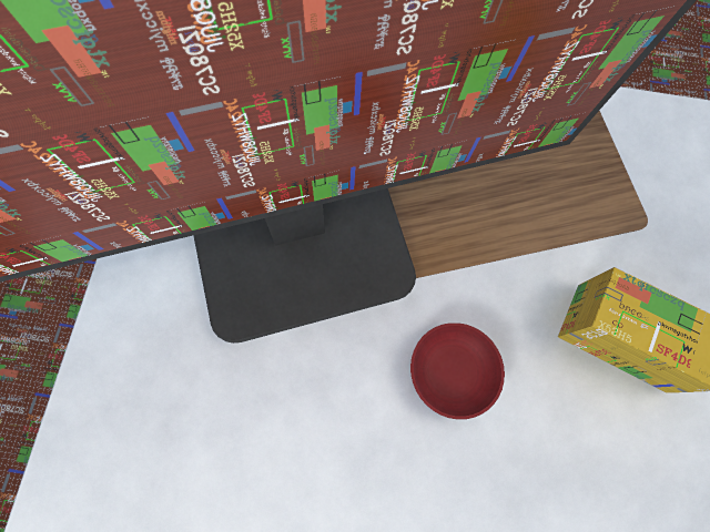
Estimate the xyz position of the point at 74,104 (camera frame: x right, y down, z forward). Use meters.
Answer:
(-0.134, -0.077, 0.218)

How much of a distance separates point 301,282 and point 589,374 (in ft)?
1.034

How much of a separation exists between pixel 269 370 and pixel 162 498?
0.488 ft

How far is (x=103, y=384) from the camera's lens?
0.453m

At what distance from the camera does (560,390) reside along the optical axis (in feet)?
1.531

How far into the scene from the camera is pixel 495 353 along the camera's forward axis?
455 millimetres

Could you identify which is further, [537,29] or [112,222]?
[112,222]

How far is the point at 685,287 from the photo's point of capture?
50.4 centimetres

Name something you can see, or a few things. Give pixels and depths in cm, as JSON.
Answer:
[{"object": "box", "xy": [641, 331], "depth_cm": 41.6}, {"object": "bowl", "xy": [457, 370], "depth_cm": 46.5}, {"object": "monitor", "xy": [283, 130], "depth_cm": 28.3}]

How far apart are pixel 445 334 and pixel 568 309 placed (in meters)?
0.141

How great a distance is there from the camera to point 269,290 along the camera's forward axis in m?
0.474

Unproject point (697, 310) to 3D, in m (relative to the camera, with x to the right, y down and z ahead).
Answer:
(0.319, 0.042, 0.424)

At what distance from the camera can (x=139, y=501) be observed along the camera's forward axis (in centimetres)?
42.4

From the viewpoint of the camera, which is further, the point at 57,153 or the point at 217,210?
the point at 217,210

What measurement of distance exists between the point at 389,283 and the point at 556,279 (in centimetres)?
18.6

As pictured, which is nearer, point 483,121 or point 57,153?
point 57,153

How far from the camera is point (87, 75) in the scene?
204mm

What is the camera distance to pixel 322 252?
0.488 m
